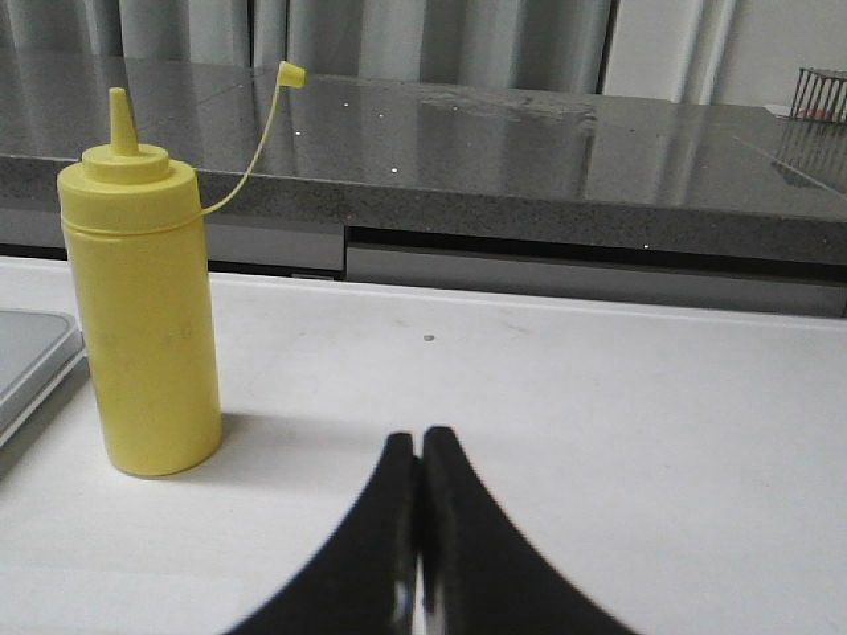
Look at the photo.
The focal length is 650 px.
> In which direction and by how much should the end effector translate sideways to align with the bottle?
13.2 cm to the left
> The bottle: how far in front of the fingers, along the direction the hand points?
18.8 cm
